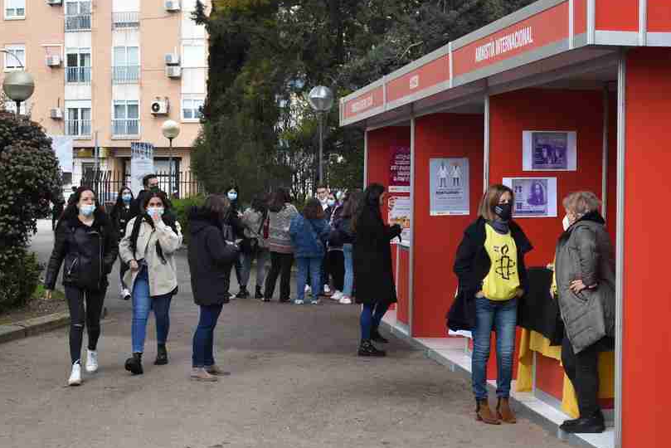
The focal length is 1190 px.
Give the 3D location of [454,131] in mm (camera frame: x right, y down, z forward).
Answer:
(1341, -1038, 13382)

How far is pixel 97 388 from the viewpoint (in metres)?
10.4

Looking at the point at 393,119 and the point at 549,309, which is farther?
the point at 393,119

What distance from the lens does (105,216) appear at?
1091 cm

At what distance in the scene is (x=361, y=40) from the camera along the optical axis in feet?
93.6

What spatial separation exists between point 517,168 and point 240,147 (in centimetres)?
1923

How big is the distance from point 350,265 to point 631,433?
1105 cm

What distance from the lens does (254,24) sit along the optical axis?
31549 millimetres

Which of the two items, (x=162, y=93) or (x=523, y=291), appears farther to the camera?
(x=162, y=93)

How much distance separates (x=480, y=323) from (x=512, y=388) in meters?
1.47

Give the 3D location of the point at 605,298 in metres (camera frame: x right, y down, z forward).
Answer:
(1.83, 0.50, 8.02)

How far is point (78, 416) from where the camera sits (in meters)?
9.18

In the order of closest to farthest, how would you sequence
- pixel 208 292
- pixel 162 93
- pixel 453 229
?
1. pixel 208 292
2. pixel 453 229
3. pixel 162 93

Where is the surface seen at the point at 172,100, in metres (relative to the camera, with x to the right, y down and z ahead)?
(-8.48, -6.39, 62.07)

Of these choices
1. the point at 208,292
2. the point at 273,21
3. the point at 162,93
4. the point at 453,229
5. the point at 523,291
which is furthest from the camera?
the point at 162,93

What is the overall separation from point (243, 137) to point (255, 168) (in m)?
1.54

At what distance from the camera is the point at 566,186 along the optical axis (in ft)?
34.0

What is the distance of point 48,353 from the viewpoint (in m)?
12.5

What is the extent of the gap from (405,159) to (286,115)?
1620 cm

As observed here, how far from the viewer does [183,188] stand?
35.6 meters

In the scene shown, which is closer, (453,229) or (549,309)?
(549,309)

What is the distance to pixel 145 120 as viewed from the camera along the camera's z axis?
204 feet

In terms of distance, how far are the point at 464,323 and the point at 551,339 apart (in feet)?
2.18
